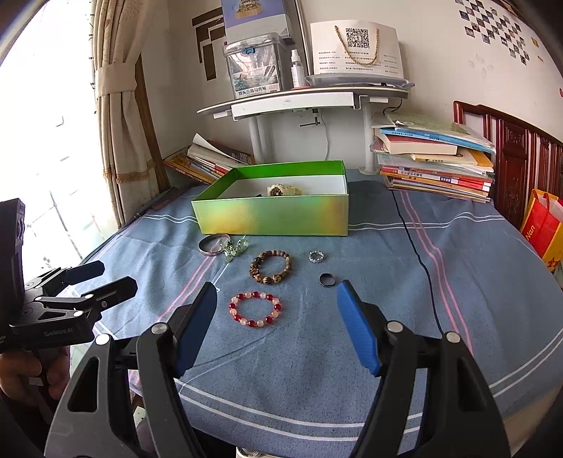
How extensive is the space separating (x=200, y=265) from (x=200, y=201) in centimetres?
11.5

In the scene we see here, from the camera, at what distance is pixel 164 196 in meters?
0.623

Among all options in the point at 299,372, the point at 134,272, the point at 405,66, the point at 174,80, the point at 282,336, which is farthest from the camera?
the point at 174,80

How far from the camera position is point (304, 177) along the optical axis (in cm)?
50.6

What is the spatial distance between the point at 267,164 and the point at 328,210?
9.92 inches

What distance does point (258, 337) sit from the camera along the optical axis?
0.685ft

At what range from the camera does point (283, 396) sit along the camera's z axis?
5.91 inches

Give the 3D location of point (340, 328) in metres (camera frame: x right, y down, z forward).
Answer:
(0.065, 0.104, 0.204)

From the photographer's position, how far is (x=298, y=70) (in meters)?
0.442

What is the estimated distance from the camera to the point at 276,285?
10.77 inches

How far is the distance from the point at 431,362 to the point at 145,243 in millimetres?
505

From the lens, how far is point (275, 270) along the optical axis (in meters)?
0.297

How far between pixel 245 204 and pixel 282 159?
42.6 cm

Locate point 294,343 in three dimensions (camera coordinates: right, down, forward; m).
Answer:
(0.016, 0.116, 0.198)

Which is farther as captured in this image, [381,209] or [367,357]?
[381,209]

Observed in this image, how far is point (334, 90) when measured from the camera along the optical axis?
332 millimetres

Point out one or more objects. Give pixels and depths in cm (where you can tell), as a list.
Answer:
- small dark ring [327,279]
- white shelf [299,100]: 35.3 cm
- brown wooden bead bracelet [271,267]
- pale green bead charm [235,249]: 34.9 cm
- curtain [116,116]: 39.7 cm
- plain silver bangle [211,245]

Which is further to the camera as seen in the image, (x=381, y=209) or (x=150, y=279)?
(x=381, y=209)
